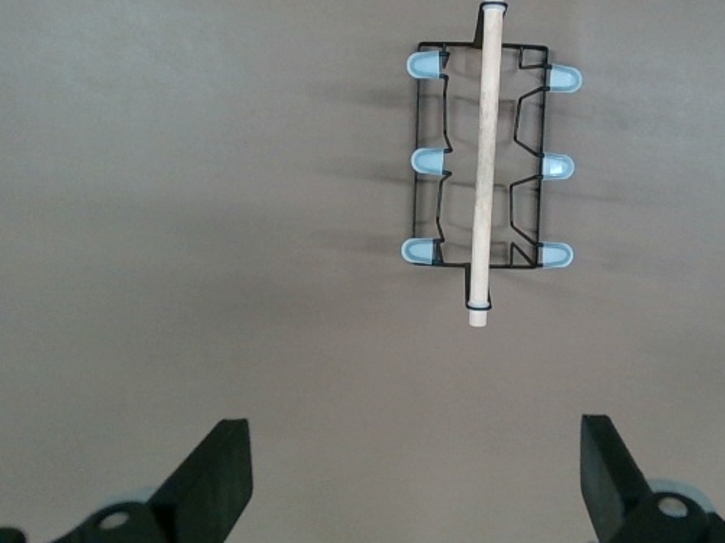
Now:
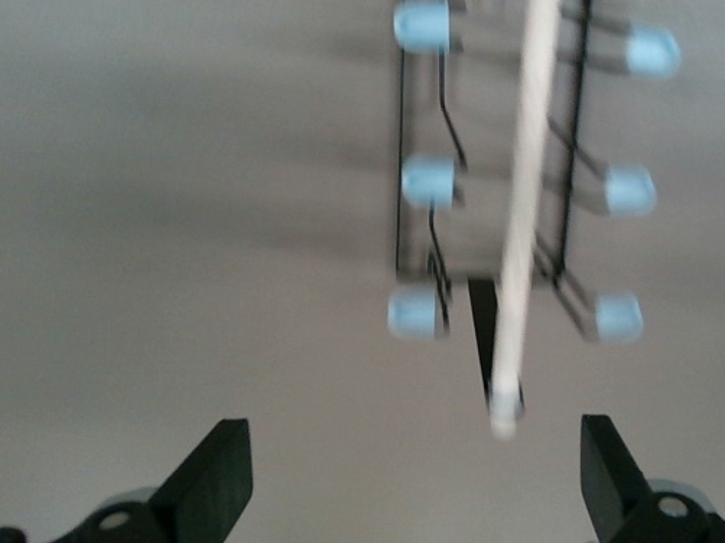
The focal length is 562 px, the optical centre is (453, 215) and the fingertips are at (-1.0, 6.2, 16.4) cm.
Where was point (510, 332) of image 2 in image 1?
[479, 252]
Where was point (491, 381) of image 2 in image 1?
[469, 297]
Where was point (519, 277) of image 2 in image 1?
[486, 218]
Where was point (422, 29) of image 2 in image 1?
[425, 70]
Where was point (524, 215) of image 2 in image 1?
[488, 176]
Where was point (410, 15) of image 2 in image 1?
[418, 62]
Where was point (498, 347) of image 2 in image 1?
[472, 268]
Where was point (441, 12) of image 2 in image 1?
[435, 57]
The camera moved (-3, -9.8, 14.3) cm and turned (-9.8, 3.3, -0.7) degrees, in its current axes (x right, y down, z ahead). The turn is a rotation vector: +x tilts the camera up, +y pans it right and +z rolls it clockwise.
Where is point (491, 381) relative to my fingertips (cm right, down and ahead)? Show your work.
Same point in image 1: (469, 297)
Lens distortion: small
Corrected for the turn = (469, 297) rotated by (9.8, -3.3, 0.7) degrees = (436, 200)
Shift in y = 200 - 381 = -181 px
Pixels from centre = 200 - 215 = -15 px
Depth = (focal length × move down - pixels from centre × move ahead) / shift = (562 × (-9.8) - (-15) × 14.3) / (-181) = (-5507.6 - (-214.5)) / (-181) = -5293.1 / (-181) = 29.2 cm
Right of the camera = (x - centre x) × depth / focal length = (491 - 453) × 29.2 / 562 = 2.0 cm
Down from the camera = (y - centre y) × depth / focal length = (381 - 215) × 29.2 / 562 = 8.6 cm
From the fingertips = (right, down, depth) - fingertips = (2.0, 8.6, 29.2) - (-1.0, 6.2, 16.4) = (3.0, 2.4, 12.8) cm
Between the fingers? no
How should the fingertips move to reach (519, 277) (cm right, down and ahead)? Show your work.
Same point in image 1: (486, 218)
Lens distortion: small
Corrected for the turn = (486, 218) rotated by (9.8, -3.3, 0.7) degrees = (454, 121)
Shift in y = 121 - 277 = -156 px
Pixels from centre = 121 - 215 = -94 px
Depth = (focal length × move down - pixels from centre × move ahead) / shift = (562 × (-9.8) - (-94) × 14.3) / (-156) = (-5507.6 - (-1344.2)) / (-156) = -4163.4 / (-156) = 26.7 cm
Right of the camera = (x - centre x) × depth / focal length = (519 - 453) × 26.7 / 562 = 3.1 cm
Down from the camera = (y - centre y) × depth / focal length = (277 - 215) × 26.7 / 562 = 2.9 cm
From the fingertips = (right, down, depth) - fingertips = (3.1, 2.9, 26.7) - (-1.0, 6.2, 16.4) = (4.1, -3.3, 10.3) cm
Between the fingers? no
